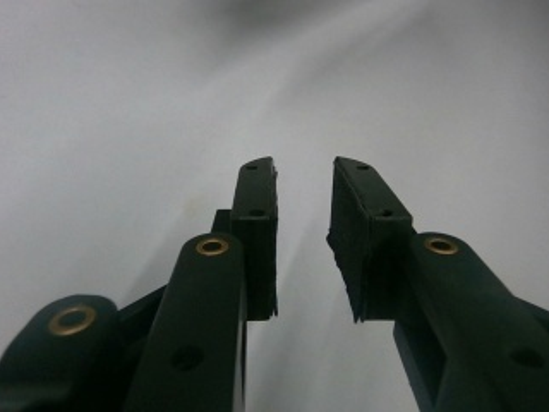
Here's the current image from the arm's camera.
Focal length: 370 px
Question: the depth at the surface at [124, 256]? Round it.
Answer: Approximately 13 centimeters.

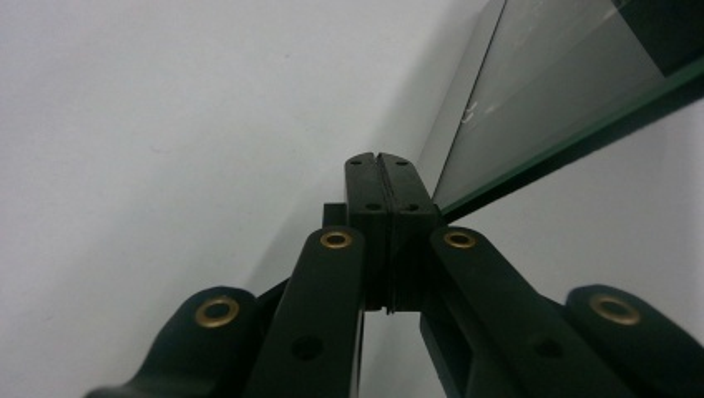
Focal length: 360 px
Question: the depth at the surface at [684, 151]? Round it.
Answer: Approximately 18 centimeters.

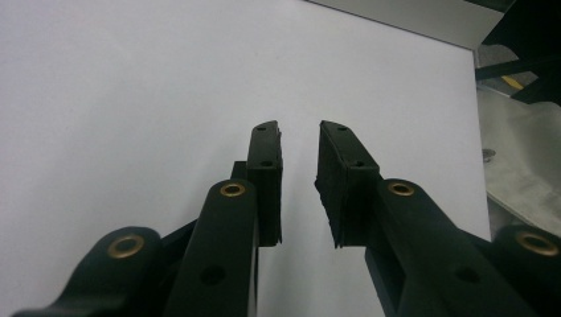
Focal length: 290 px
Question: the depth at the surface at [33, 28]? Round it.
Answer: Approximately 15 centimeters.

